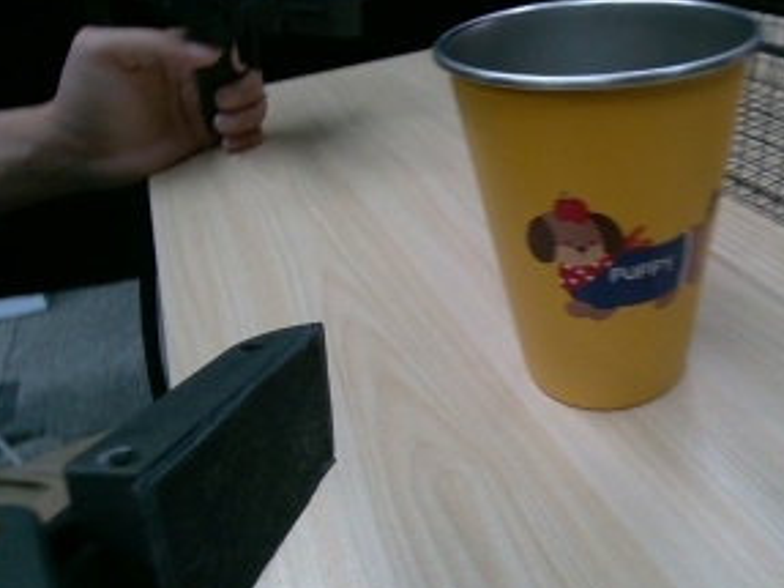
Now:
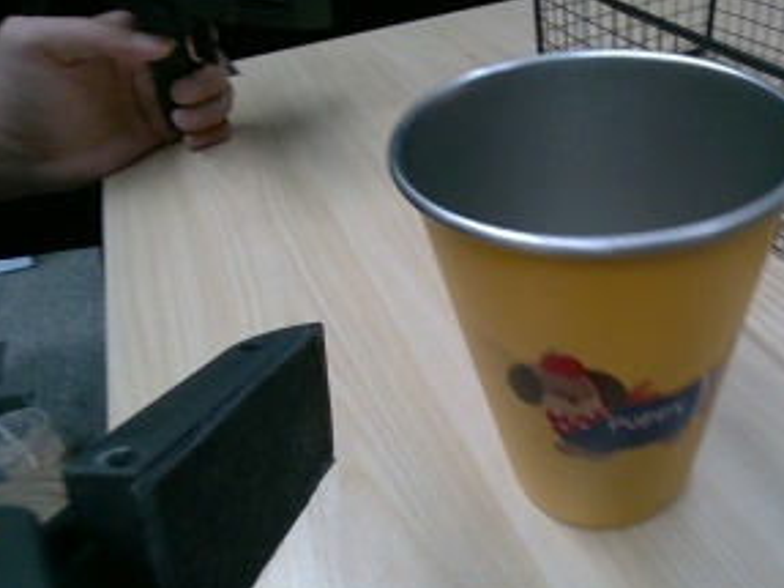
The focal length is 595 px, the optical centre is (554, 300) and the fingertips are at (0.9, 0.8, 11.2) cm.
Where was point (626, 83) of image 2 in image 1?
[617, 24]
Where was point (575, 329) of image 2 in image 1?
[581, 172]
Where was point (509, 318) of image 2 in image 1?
[528, 172]
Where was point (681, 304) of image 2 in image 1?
[664, 144]
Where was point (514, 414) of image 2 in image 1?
[531, 279]
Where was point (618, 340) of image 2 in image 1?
[615, 179]
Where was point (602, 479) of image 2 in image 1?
[606, 344]
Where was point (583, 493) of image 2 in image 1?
[590, 366]
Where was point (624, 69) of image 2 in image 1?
[613, 13]
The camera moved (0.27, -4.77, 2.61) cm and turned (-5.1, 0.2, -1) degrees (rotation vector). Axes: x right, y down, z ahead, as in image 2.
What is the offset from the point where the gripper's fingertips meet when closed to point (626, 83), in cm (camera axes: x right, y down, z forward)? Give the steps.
Match in image 1: (617, 24)
Lens distortion: small
Without the rotation = (617, 24) rotated by (5.1, -0.2, 1) degrees = (623, -42)
Disparity in y = -42 − 83 = -125 px
Pixels from centre = -42 − 300 = -342 px
Depth = (focal length × move down − pixels from centre × move ahead) ÷ disparity = (595 × (-4.77) − (-342) × 2.61) ÷ (-125) = (-2838.15 − (-892.62)) ÷ (-125) = -1945.53 ÷ (-125) = 15.6 cm
Right of the camera = (x − centre x) × depth ÷ focal length = (626 − 554) × 15.6 ÷ 595 = 1.9 cm
Down from the camera = (y − centre y) × depth ÷ focal length = (83 − 300) × 15.6 ÷ 595 = -5.7 cm
From the fingertips = (right, down, depth) − fingertips = (1.9, -5.7, 15.6) − (0.9, 0.8, 11.2) = (1.0, -6.5, 4.4) cm
If I closed now, would that point be between the fingertips? no
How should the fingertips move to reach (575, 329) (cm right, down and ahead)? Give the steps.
Match in image 1: (581, 172)
Lens distortion: small
Without the rotation = (581, 172) rotated by (5.1, -0.2, 1) degrees = (582, 116)
Disparity in y = 116 − 329 = -213 px
Pixels from centre = 116 − 300 = -184 px
Depth = (focal length × move down − pixels from centre × move ahead) ÷ disparity = (595 × (-4.77) − (-184) × 2.61) ÷ (-213) = (-2838.15 − (-480.24)) ÷ (-213) = -2357.91 ÷ (-213) = 11.1 cm
Right of the camera = (x − centre x) × depth ÷ focal length = (575 − 554) × 11.1 ÷ 595 = 0.4 cm
Down from the camera = (y − centre y) × depth ÷ focal length = (329 − 300) × 11.1 ÷ 595 = 0.5 cm
From the fingertips = (right, down, depth) − fingertips = (0.4, 0.5, 11.1) − (0.9, 0.8, 11.2) = (-0.5, -0.3, -0.1) cm
If I closed now, would that point be between the fingertips? yes
